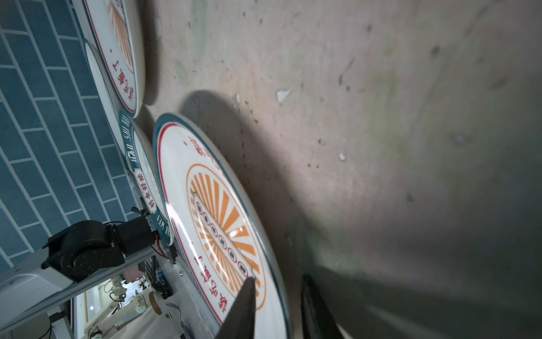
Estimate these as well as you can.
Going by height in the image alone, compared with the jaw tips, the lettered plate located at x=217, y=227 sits higher.
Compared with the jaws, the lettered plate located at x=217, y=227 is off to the left.
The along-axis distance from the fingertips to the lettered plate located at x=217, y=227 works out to 0.051 m.
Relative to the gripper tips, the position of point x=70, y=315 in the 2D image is lower.
